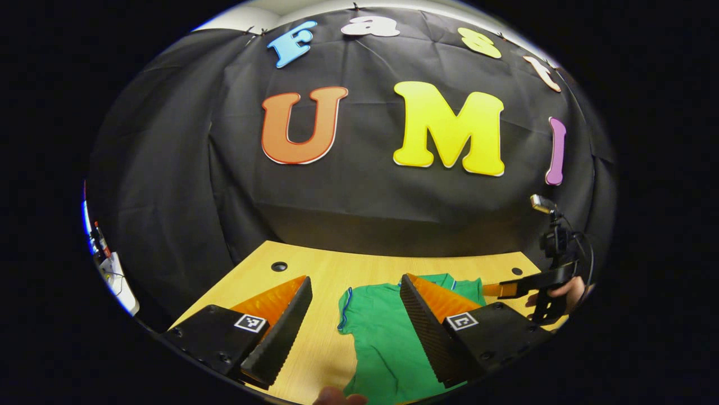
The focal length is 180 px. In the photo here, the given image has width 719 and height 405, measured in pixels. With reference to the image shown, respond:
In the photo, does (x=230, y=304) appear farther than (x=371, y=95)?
No

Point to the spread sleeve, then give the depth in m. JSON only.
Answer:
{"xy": [345, 301], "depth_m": 0.366}

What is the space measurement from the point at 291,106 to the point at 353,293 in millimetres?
650

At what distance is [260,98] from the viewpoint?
1.553 feet

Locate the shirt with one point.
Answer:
(382, 337)

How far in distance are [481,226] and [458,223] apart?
0.10 m

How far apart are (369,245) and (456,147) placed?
0.43m

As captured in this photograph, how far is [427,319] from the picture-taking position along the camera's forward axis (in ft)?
0.25

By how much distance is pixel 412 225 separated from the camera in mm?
506

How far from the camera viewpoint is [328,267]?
1.694 ft

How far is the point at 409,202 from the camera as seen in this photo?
48.4 centimetres

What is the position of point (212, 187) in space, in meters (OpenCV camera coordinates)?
(-0.571, -0.089, 0.533)

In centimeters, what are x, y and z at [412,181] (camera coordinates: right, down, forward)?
(14.7, -7.6, 46.5)

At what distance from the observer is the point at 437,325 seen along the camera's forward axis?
65 millimetres

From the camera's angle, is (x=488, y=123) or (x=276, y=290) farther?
(x=488, y=123)

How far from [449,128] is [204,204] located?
87.4cm

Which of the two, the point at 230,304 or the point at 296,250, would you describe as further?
the point at 296,250

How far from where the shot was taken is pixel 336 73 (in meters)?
0.42

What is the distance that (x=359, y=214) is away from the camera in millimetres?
519
